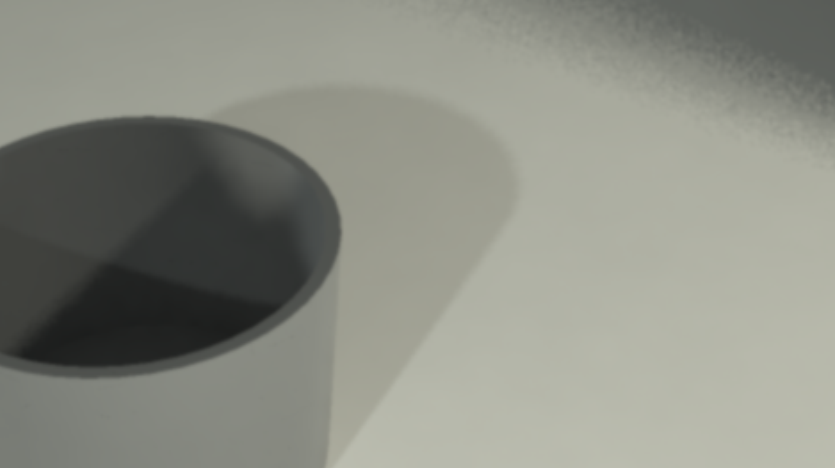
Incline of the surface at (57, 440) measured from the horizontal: 87°
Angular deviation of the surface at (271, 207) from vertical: 3°
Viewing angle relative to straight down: 54°
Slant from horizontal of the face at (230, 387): 87°
